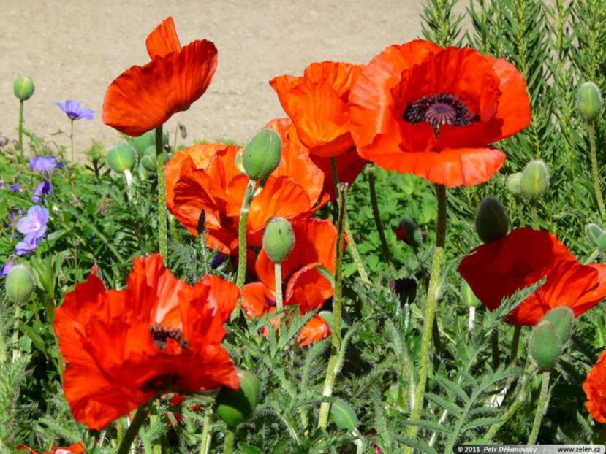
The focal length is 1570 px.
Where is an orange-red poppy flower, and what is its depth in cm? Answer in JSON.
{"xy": [142, 340], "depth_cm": 83.5}
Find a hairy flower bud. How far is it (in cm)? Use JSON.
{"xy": [262, 155], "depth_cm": 106.0}
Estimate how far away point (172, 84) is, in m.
1.053
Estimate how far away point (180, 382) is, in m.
0.845
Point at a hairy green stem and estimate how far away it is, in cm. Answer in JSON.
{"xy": [428, 314], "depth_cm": 99.0}
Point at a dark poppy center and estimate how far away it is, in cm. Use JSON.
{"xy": [439, 111], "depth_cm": 100.9}
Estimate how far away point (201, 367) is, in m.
0.830
